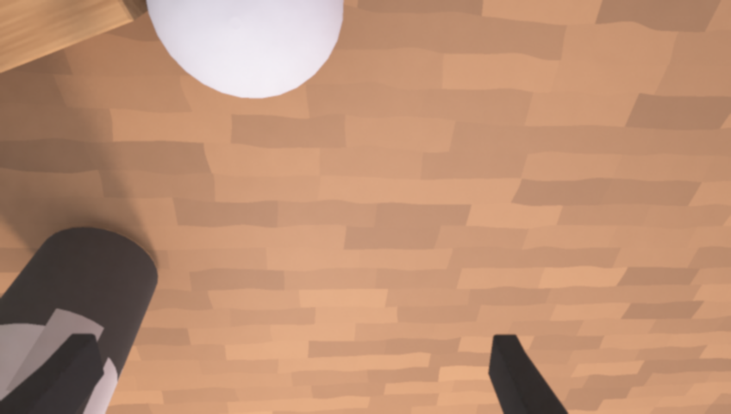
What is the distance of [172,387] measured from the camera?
28.3 cm

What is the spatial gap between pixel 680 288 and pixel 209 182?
0.273 m

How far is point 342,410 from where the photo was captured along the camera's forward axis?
12.32 inches

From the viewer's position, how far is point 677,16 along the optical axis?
180mm

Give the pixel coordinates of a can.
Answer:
[77, 300]

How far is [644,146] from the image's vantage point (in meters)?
0.213

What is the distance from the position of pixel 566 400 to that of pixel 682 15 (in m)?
0.264

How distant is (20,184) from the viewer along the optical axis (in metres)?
0.196

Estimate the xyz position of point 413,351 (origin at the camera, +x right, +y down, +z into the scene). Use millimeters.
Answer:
(30, 90, 284)

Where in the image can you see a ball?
[248, 40]

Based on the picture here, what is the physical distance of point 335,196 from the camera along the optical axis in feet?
0.701

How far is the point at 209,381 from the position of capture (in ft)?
0.928

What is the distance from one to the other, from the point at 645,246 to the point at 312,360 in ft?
0.661

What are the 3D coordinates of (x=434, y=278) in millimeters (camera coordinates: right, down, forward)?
(37, 39, 250)

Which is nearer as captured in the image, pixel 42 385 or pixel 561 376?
pixel 42 385

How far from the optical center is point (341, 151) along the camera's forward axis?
0.201m

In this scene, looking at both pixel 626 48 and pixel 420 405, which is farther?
pixel 420 405

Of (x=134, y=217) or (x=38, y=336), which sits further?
(x=134, y=217)

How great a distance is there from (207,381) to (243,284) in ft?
0.285
